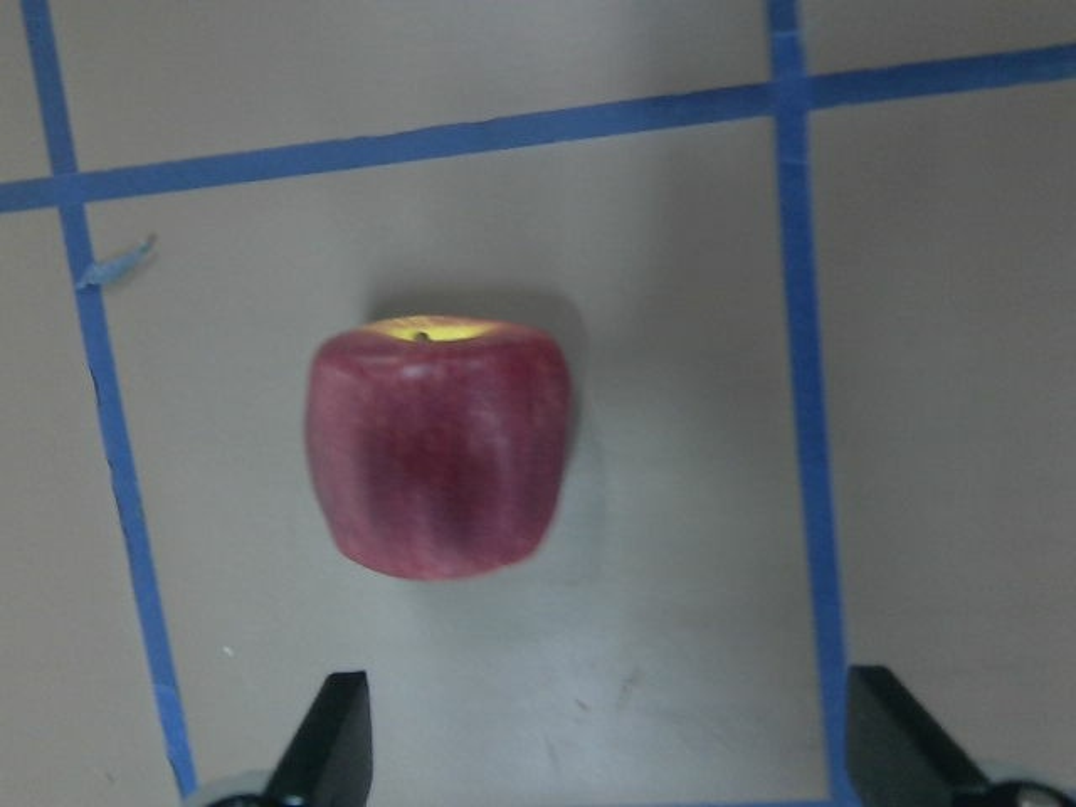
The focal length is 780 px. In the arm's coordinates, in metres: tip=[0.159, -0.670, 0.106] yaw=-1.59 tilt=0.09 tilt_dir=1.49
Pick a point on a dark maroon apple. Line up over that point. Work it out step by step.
Dark maroon apple: at (439, 412)
Where the gripper would land: (609, 536)
Gap right in the image ≈ -0.049 m
Gap up in the image ≈ 0.049 m
Image right, in the arm's axes = (cos(yaw), sin(yaw)) = (cos(-1.59), sin(-1.59)) = (-0.019, -1.000)
Image up, in the arm's axes = (-sin(yaw), cos(yaw)) = (1.000, -0.019)
Move = gap right × image right + gap up × image up = -0.049 × (-0.019, -1.000) + 0.049 × (1.000, -0.019) = (0.050, 0.048) m
Target = tip + move = (0.159, -0.670) + (0.050, 0.048) = (0.209, -0.622) m
Distance to move = √(0.050² + 0.048²) = 0.069 m
Already lined up (within 0.02 m)? 0.069 ≥ 0.02, so no
